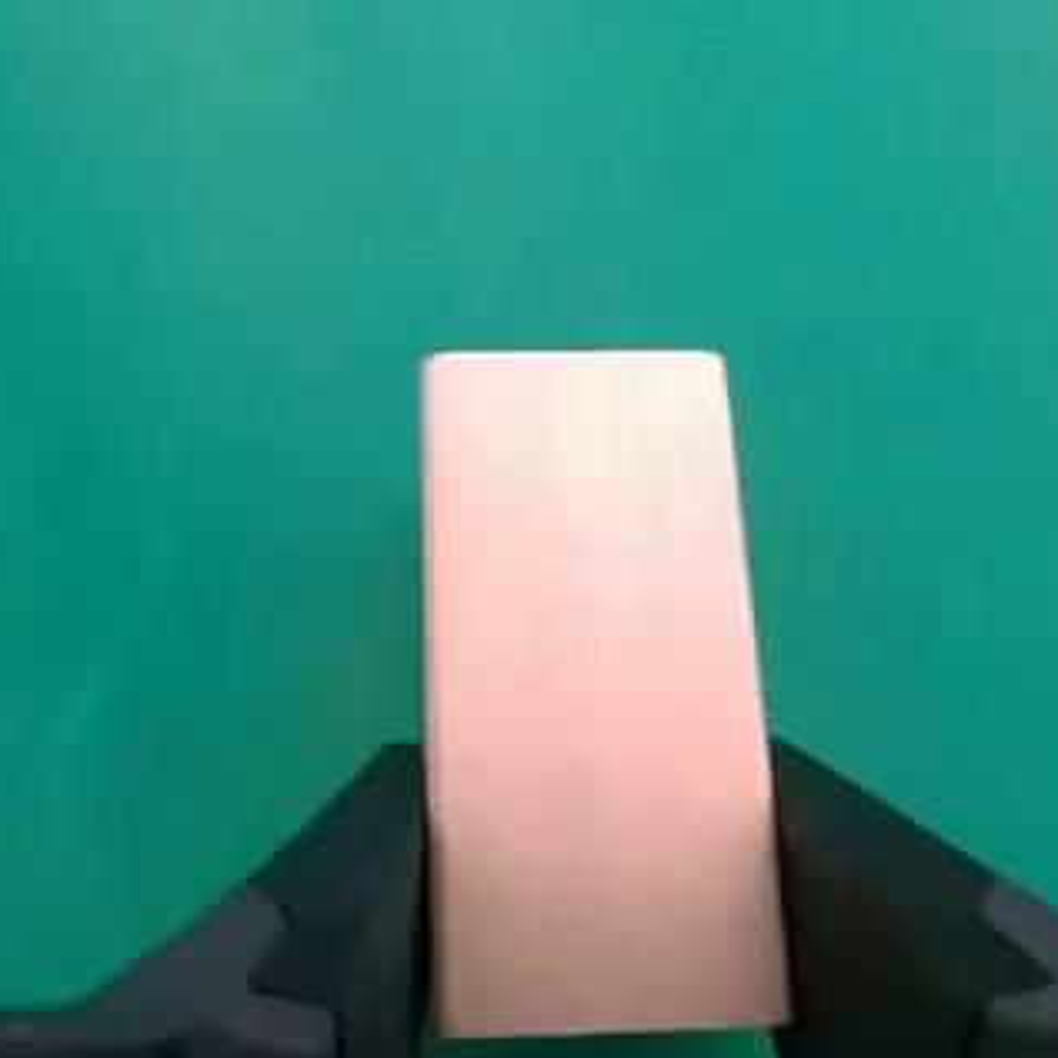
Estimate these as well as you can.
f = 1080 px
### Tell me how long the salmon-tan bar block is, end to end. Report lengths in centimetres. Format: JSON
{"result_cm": 6.1}

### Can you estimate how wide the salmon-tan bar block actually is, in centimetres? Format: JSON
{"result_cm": 2.8}

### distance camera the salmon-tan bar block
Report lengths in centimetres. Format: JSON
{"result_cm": 8.8}

